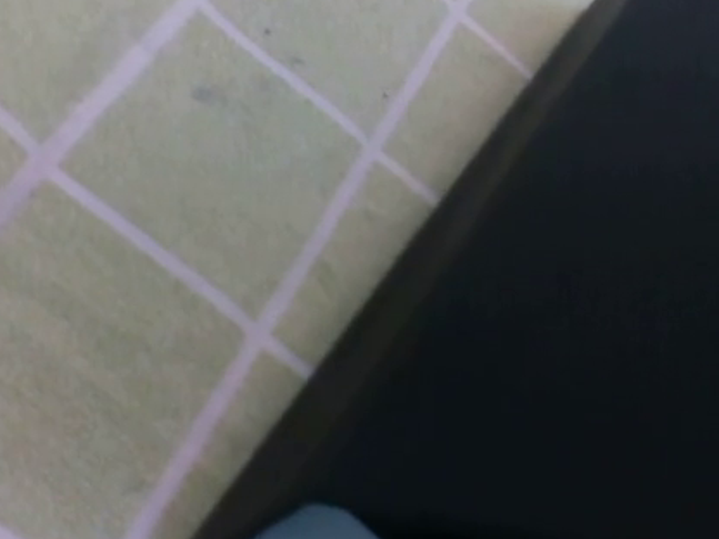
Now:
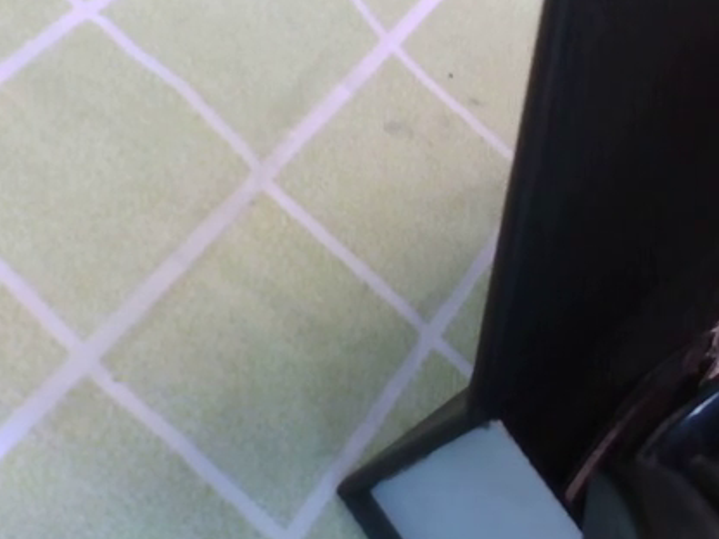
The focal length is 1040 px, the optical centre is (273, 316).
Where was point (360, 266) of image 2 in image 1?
[171, 260]
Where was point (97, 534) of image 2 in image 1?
out of view
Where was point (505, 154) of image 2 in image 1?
[336, 118]
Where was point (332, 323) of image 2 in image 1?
[140, 330]
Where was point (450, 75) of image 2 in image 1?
[267, 31]
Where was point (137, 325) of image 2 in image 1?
out of view
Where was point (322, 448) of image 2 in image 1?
[132, 481]
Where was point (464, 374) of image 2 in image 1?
[298, 376]
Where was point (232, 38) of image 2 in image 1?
out of view
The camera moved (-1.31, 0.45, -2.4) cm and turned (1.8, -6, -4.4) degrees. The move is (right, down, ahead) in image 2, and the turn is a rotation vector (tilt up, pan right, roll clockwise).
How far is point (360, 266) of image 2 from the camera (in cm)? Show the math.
Same point in image 1: (171, 260)
Lens distortion: small
Without the rotation = (171, 260) rotated by (-1.8, 6, 4.4) degrees = (284, 289)
Shift in x = 284 − 360 = -76 px
Pixels from centre = 284 − 273 = 11 px
Depth = (focal length × move right − pixels from centre × move ahead) / shift = (1040 × (-1.31) − 11 × (-2.4)) / (-76) = (-1362.4 − (-26.4)) / (-76) = -1336 / (-76) = 17.6 cm
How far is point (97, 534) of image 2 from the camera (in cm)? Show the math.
Same point in image 1: out of view, so can't triangulate
Estimated depth ≈ 13.8 cm
